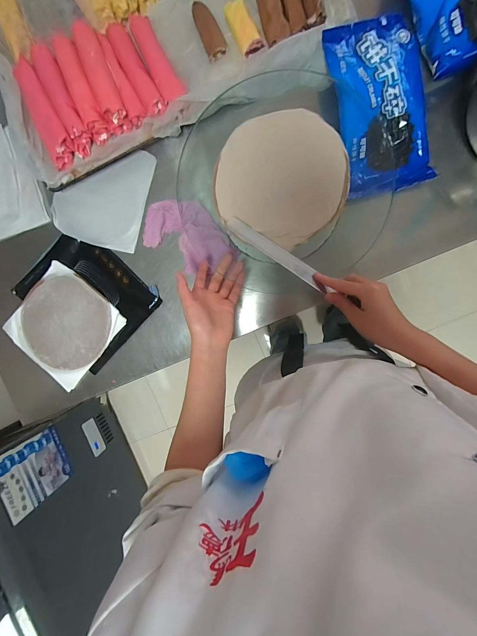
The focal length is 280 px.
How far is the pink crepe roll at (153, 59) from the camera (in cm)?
48.0
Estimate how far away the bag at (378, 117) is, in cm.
44.5
